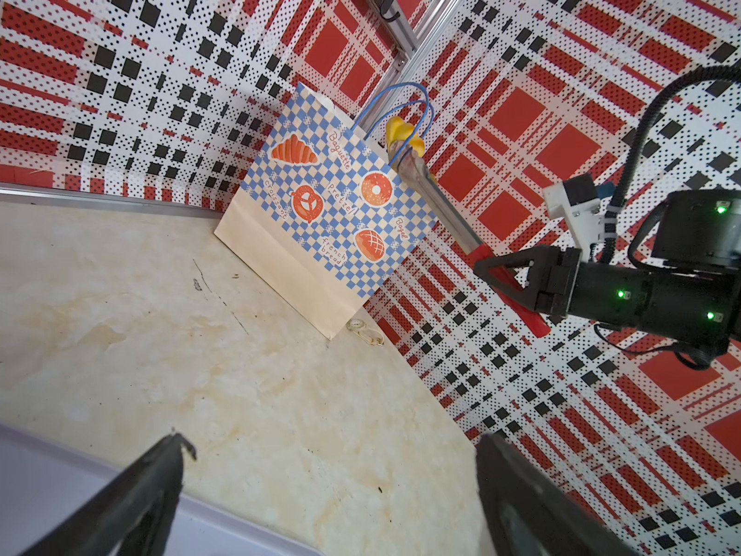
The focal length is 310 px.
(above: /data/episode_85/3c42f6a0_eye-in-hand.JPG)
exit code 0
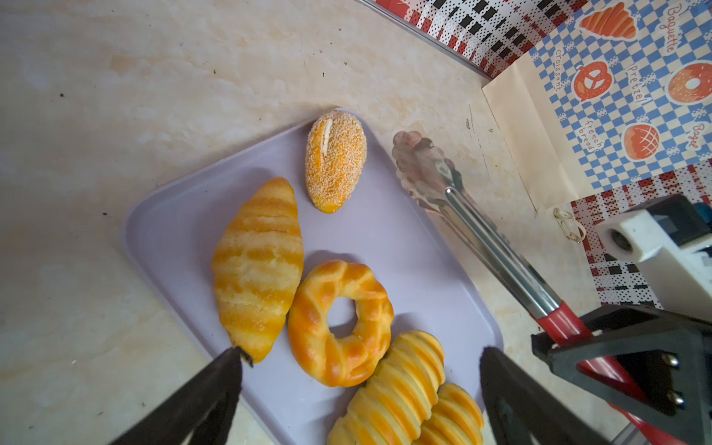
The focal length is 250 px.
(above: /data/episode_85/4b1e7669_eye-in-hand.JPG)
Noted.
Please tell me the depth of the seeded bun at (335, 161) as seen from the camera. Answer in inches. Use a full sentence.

From where the picture was taken, the seeded bun at (335, 161) is about 9.4 in away.

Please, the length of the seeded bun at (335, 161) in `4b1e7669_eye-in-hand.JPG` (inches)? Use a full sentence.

The maximum extent of the seeded bun at (335, 161) in `4b1e7669_eye-in-hand.JPG` is roughly 3.9 in.

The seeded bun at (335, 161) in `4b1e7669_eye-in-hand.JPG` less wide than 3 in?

Yes.

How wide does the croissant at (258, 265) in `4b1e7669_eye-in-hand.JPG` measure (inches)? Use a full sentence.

Side to side, the width of the croissant at (258, 265) in `4b1e7669_eye-in-hand.JPG` is about 2.7 in.

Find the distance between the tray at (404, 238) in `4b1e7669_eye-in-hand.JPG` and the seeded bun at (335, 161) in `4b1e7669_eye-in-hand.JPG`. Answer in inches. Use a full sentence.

The Euclidean distance from the tray at (404, 238) in `4b1e7669_eye-in-hand.JPG` to the seeded bun at (335, 161) in `4b1e7669_eye-in-hand.JPG` measures 5.4 in.

